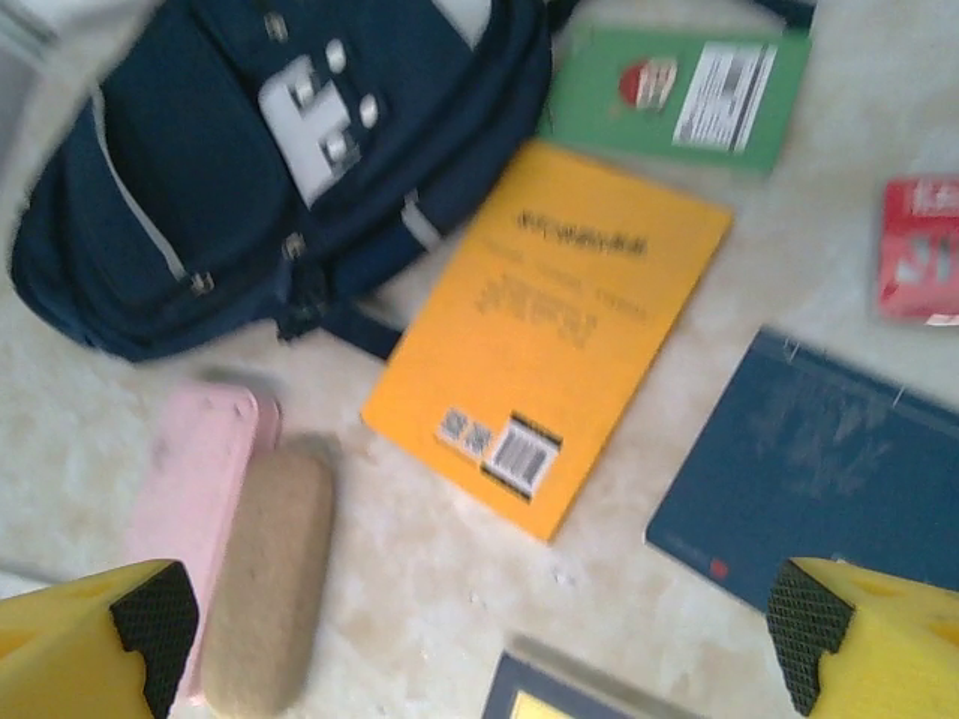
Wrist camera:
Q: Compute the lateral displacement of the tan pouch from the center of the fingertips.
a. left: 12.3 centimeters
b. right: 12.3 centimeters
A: a.
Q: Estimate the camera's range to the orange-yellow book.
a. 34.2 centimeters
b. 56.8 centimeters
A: a.
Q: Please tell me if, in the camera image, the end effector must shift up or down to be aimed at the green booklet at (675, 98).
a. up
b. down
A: a.
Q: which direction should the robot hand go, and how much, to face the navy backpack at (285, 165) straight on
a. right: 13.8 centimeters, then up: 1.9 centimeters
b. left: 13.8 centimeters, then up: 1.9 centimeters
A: b.
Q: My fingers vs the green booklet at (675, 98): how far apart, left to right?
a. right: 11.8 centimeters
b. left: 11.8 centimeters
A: a.
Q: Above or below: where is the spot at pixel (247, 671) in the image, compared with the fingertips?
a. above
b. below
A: b.
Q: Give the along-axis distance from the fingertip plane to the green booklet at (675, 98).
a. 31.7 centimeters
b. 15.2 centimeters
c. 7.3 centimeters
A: a.
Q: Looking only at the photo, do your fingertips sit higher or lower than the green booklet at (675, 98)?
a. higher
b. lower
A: b.
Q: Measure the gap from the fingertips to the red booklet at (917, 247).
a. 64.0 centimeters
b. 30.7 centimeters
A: b.
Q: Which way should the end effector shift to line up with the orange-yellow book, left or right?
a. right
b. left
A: a.
